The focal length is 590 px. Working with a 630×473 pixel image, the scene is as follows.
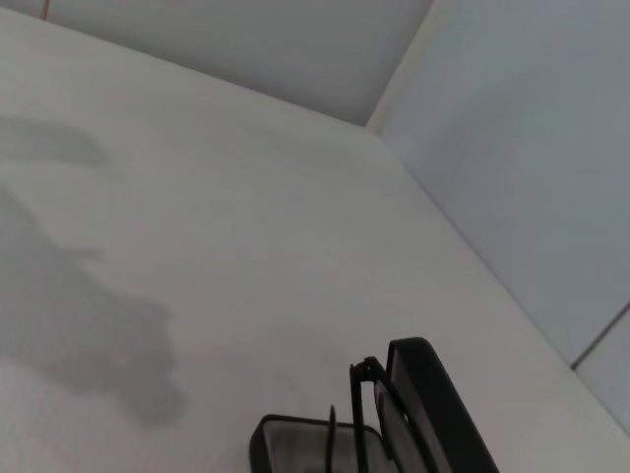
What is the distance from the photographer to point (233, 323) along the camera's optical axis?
0.35m

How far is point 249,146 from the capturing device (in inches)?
22.11

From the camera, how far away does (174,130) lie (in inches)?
20.29

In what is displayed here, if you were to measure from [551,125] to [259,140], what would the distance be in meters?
0.27

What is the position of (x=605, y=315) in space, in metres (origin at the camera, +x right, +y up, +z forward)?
(0.227, -0.062, 0.481)

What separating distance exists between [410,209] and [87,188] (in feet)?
1.13

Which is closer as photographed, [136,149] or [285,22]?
[136,149]

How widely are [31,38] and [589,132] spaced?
0.49m

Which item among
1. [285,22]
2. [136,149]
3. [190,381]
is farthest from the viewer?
[285,22]

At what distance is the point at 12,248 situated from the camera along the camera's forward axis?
0.32 m

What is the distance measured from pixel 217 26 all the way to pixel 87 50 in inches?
5.50

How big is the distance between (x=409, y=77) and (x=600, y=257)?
358 mm

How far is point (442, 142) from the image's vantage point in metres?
0.67

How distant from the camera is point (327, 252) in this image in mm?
469

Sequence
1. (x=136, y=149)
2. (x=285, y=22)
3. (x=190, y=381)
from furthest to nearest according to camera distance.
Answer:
(x=285, y=22)
(x=136, y=149)
(x=190, y=381)

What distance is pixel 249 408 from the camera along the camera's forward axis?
30.6cm

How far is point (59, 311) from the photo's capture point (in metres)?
0.30

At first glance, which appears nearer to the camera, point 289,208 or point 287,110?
point 289,208

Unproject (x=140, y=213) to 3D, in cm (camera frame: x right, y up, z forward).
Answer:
(-12.0, 1.6, 39.4)

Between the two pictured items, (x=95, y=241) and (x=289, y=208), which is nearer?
(x=95, y=241)

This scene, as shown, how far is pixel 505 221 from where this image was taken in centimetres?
57.2

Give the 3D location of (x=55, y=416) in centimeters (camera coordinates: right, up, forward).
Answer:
(-11.2, -7.5, 25.4)

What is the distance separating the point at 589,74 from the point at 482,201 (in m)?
0.15
